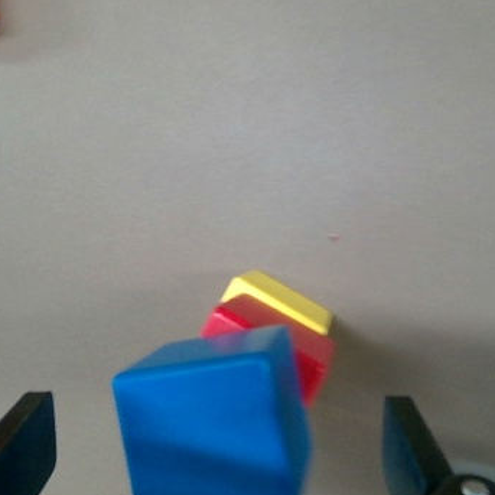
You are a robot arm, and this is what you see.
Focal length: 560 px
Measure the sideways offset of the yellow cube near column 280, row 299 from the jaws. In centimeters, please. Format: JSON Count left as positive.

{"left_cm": -2.1}

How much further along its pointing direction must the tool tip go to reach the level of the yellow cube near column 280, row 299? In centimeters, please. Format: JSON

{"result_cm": 11.4}

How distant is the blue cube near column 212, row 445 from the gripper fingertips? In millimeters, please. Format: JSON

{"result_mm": 11}

